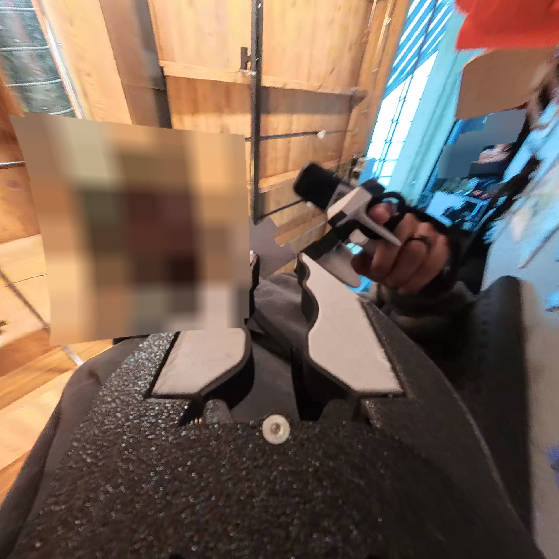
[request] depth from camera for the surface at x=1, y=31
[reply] around 1.01 metres
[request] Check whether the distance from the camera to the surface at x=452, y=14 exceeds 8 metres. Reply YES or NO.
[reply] NO
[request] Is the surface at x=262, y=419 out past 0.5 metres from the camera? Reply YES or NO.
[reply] NO
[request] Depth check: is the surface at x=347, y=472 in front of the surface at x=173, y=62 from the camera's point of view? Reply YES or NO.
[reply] YES
